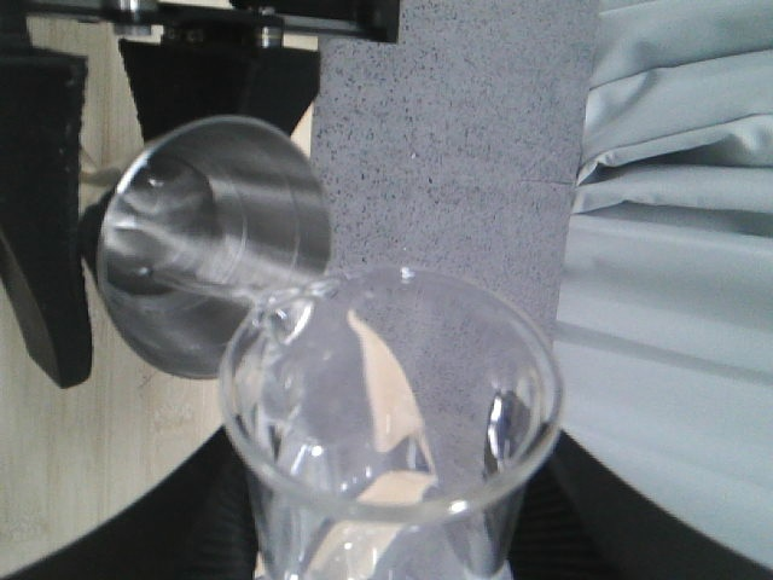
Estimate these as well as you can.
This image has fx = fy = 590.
### What's the z-distance of the jigger located at (215, 216) from the camera?
11.7 centimetres

### Does the jigger located at (215, 216) have a width larger than 6.7 centimetres?
no

